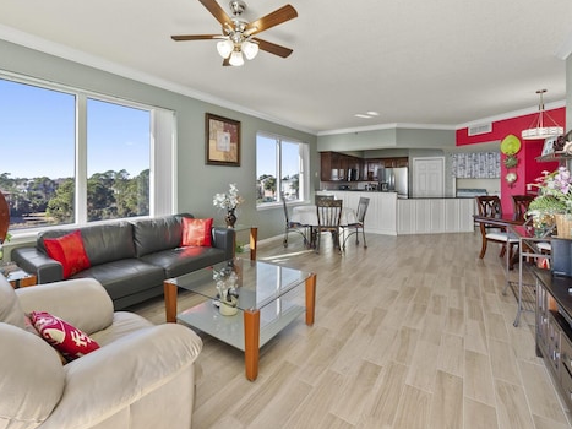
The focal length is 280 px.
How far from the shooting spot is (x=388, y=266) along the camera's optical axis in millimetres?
4400

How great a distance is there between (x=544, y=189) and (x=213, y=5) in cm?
279

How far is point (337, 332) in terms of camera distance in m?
2.46

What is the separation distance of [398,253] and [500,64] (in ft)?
10.0

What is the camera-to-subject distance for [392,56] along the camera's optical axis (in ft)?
10.0

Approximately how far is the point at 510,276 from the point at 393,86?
294 cm

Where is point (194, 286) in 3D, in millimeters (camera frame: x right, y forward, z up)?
(-760, 2283, -568)

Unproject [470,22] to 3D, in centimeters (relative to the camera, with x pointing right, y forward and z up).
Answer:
(151, 241, 160)

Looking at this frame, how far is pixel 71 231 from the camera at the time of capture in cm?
261

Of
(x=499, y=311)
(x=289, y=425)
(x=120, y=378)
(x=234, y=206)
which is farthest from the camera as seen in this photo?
(x=234, y=206)

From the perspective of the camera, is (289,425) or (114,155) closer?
(289,425)

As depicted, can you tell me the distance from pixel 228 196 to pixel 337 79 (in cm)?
235

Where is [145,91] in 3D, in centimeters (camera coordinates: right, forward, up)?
(-182, 337, 159)

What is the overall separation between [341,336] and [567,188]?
198 centimetres

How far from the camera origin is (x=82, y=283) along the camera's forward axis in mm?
1588

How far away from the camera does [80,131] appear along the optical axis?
9.35 feet

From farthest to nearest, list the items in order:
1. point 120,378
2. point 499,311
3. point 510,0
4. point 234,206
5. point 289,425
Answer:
1. point 234,206
2. point 499,311
3. point 510,0
4. point 289,425
5. point 120,378

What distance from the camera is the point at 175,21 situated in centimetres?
217

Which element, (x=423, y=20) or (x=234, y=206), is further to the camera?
(x=234, y=206)

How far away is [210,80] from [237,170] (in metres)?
1.70

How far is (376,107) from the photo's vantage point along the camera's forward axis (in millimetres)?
5174

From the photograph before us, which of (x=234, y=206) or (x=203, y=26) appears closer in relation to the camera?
(x=203, y=26)

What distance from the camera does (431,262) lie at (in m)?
4.66
